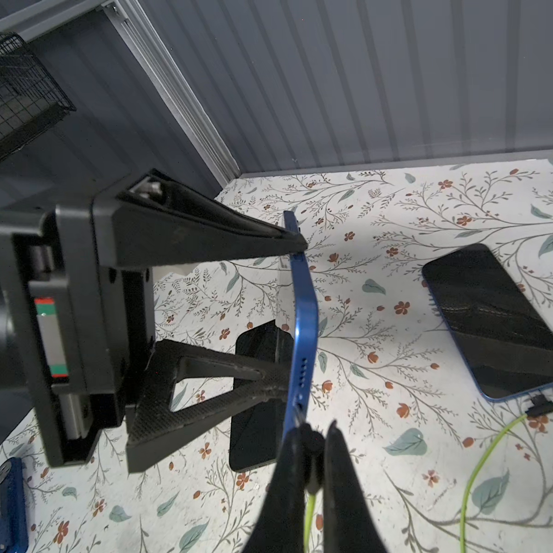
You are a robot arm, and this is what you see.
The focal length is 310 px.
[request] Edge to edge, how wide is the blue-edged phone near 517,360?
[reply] Around 2.8 in
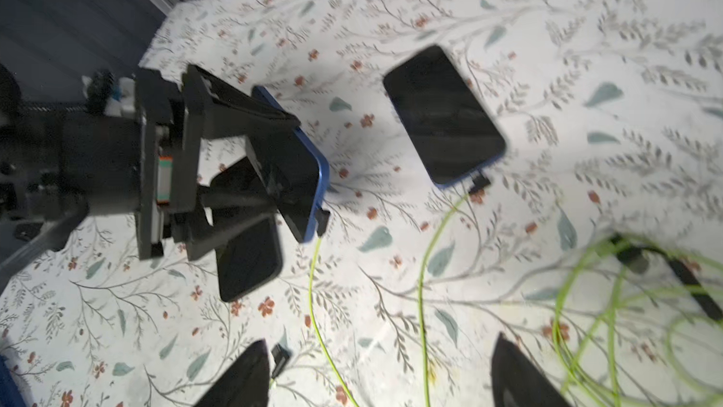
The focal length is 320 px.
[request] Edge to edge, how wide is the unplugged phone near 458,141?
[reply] Around 2.8 in
